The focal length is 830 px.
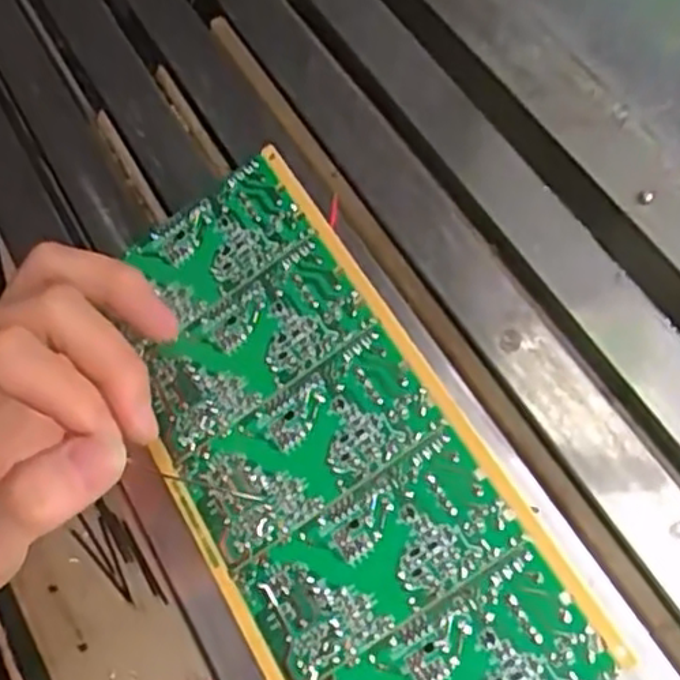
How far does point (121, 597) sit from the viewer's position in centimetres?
31.4

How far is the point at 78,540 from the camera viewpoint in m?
0.33

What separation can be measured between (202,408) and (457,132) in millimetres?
149

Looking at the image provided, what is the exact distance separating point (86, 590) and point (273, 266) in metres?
0.14

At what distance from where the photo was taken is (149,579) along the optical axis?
0.32 metres

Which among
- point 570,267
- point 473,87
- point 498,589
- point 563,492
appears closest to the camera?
point 498,589

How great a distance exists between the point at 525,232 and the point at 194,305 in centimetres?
12.4

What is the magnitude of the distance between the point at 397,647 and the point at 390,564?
24mm

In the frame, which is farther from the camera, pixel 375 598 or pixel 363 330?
pixel 363 330

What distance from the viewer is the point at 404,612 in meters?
0.24

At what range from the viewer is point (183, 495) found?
27.8 cm

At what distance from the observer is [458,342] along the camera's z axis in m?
0.30

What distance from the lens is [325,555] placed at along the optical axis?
255 mm

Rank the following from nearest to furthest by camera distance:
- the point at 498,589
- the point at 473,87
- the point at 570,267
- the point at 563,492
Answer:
1. the point at 498,589
2. the point at 563,492
3. the point at 570,267
4. the point at 473,87

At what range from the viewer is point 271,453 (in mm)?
273

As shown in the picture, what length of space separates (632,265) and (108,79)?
0.818 ft

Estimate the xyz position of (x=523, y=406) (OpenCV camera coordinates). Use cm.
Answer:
(6.3, 2.4, 28.3)

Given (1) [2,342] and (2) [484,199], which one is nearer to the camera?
(1) [2,342]

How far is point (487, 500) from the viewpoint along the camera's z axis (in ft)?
0.80

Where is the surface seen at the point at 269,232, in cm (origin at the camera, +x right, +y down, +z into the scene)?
(-2.6, -3.8, 30.5)

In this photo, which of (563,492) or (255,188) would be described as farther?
(255,188)

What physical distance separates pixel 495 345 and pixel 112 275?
131mm

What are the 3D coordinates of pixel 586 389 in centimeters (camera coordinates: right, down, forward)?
(8.3, 1.7, 27.8)
